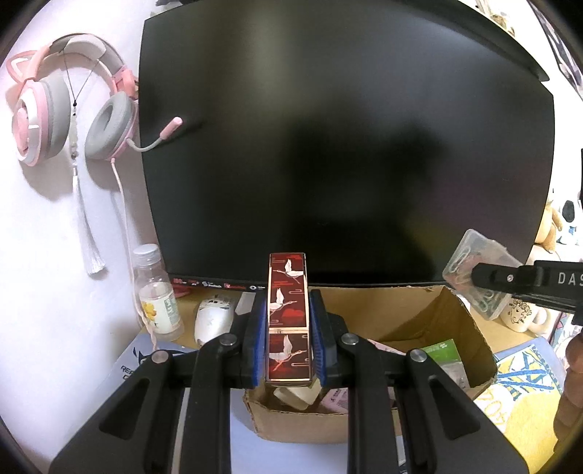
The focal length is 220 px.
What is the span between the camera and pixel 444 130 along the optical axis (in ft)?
0.559

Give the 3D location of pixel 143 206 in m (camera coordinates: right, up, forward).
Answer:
(-0.275, 0.062, 0.360)

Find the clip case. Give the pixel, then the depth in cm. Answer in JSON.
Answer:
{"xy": [471, 249], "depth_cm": 13.8}

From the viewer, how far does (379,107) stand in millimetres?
171

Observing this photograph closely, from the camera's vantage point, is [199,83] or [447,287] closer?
[199,83]

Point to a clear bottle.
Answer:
[157, 296]

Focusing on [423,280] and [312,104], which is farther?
[423,280]

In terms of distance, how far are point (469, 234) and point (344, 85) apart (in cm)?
16.9

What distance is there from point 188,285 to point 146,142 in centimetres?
19.3

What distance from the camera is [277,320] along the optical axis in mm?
104

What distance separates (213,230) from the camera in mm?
244

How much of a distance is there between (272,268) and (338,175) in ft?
0.417

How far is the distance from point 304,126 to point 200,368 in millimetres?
198

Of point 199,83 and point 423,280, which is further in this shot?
point 423,280

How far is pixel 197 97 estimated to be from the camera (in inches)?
6.93

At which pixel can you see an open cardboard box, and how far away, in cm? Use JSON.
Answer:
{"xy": [456, 329], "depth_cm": 20.0}

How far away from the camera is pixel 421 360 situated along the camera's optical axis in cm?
6.3

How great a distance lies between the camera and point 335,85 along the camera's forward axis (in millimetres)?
166

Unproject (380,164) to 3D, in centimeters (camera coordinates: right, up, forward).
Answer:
(9.1, 7.3, 19.8)

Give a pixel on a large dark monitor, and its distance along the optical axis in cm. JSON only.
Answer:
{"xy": [347, 146], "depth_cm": 19.3}

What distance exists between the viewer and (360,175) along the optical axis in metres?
0.205
